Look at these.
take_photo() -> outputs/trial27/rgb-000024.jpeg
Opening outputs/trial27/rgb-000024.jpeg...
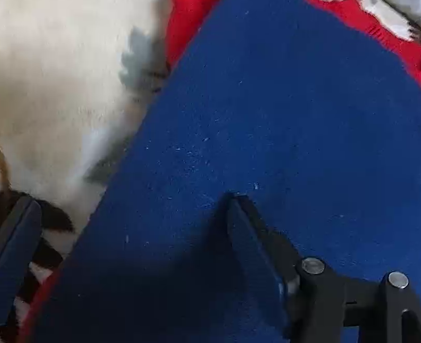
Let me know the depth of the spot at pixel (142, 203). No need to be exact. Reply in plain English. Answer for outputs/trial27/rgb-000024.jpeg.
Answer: It's roughly 11 cm from the lens.
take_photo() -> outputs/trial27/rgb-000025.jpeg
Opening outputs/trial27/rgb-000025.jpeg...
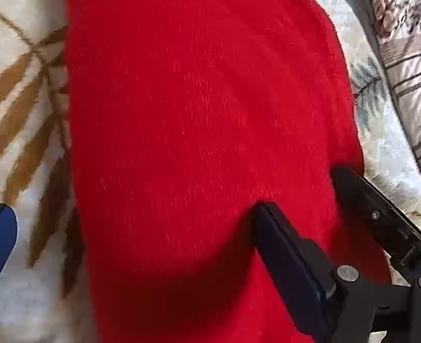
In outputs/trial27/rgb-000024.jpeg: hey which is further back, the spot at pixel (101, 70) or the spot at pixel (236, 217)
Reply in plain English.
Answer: The more distant is the spot at pixel (101, 70).
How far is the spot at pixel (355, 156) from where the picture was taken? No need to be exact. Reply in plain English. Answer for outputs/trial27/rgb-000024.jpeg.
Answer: Somewhere near 16 cm.
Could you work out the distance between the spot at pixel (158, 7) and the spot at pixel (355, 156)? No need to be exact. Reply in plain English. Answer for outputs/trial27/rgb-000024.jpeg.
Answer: They're about 14 cm apart.
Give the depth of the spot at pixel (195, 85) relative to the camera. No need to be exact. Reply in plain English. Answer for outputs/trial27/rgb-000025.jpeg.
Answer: Its depth is about 11 cm.
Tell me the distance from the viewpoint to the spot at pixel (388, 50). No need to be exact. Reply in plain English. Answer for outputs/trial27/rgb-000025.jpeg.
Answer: Its depth is about 35 cm.
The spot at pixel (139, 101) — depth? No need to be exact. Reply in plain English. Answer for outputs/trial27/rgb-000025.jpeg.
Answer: Looks like 11 cm.
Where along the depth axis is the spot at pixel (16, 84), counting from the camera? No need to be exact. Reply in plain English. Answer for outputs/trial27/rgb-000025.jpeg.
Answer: It's 13 cm away.
